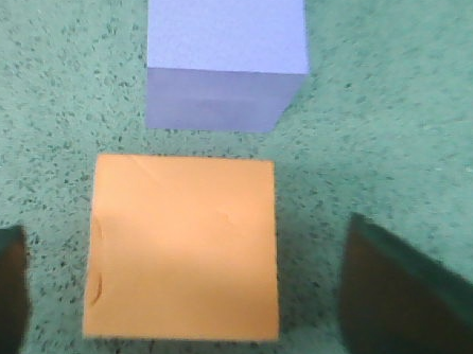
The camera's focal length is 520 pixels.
**Question:** Estimate the camera's range to the purple cube located at (x=228, y=66). Report lengths in centimeters.
**Answer:** 19.5

**Question:** Would you mind estimating how wide the orange cube located at (x=184, y=257) is, in centimeters?
**Answer:** 6.1

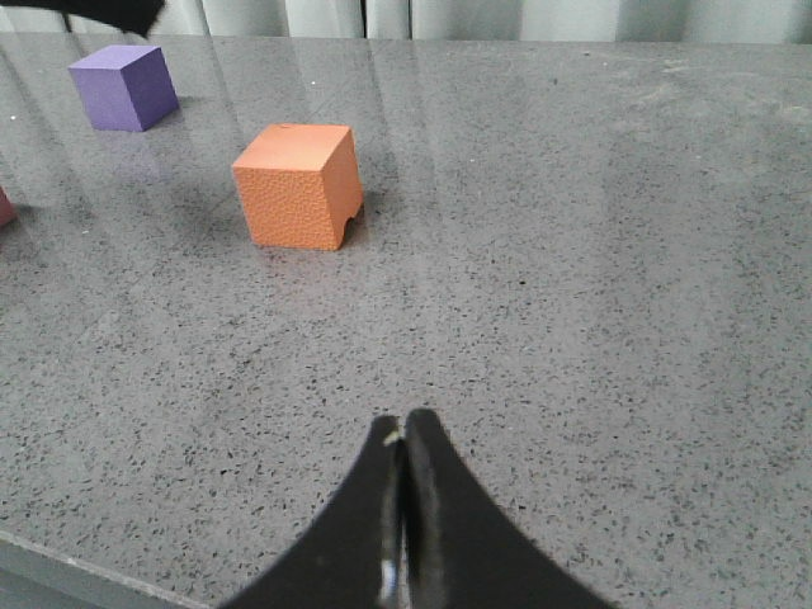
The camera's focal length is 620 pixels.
**Question:** Estimate the camera's range to the purple cube located at (x=122, y=81). Report lengths in centimeters.
**Answer:** 55.9

**Question:** Would you mind estimating how wide the purple cube located at (x=122, y=81) is, in centimeters?
**Answer:** 8.2

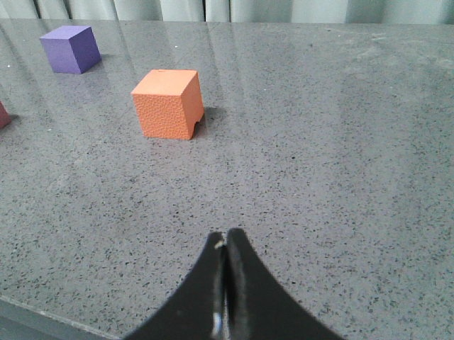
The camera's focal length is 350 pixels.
**Question:** Estimate the camera's range to the orange cube located at (x=167, y=95). Report lengths in centimeters.
**Answer:** 37.7

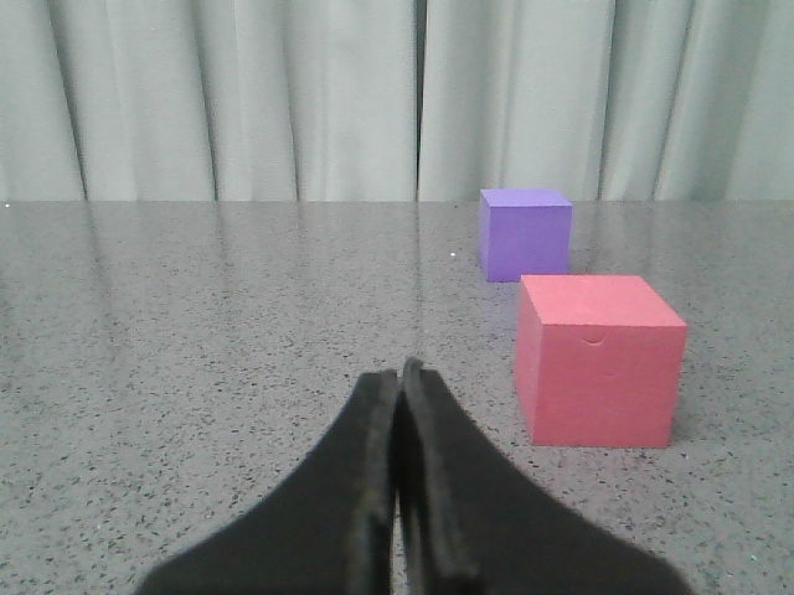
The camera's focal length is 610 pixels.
**Question:** Estimate the camera's range to the purple cube located at (x=525, y=222). Report lengths in centimeters.
**Answer:** 45.2

